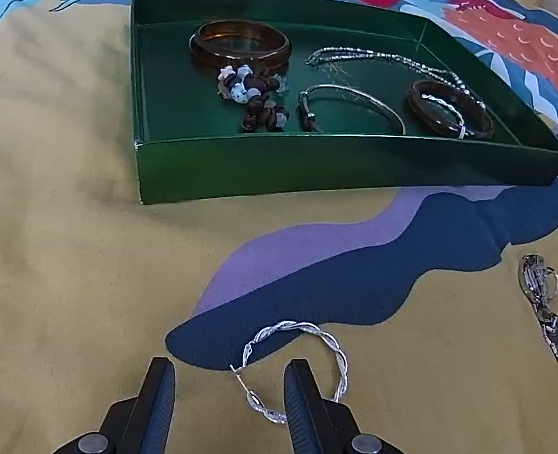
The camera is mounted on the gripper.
<question>Pick the nearer of the spot at pixel column 80, row 453 and the spot at pixel column 102, row 330. Reply in plain English.</question>
<answer>Of the spot at pixel column 80, row 453 and the spot at pixel column 102, row 330, the lower depth value goes to the spot at pixel column 80, row 453.</answer>
<question>Please report the distance between the lens and the spot at pixel column 542, row 431. Reply in plain English.</question>
<answer>Along the camera's viewing axis, the spot at pixel column 542, row 431 is 13.0 centimeters out.</answer>
<question>Looking at this photo, what's the depth of the spot at pixel column 31, row 234? Reply in plain English.</question>
<answer>As far as I can tell, the spot at pixel column 31, row 234 is 14.8 centimeters from the camera.</answer>
<question>Does the spot at pixel column 264, row 408 or the spot at pixel column 228, row 286 sit farther from the camera? Reply in plain English.</question>
<answer>Of the spot at pixel column 264, row 408 and the spot at pixel column 228, row 286, the one sitting further away is the spot at pixel column 228, row 286.</answer>
<question>How far back from the lens is the spot at pixel column 241, row 22? Reply in plain English.</question>
<answer>From where the picture was taken, the spot at pixel column 241, row 22 is about 28.9 centimeters away.</answer>
<question>Let me check the distance from the spot at pixel column 542, row 431 to the spot at pixel column 80, row 453. Reply in plain English.</question>
<answer>The estimated distance from the spot at pixel column 80, row 453 to the spot at pixel column 542, row 431 is 18.0 centimeters.</answer>
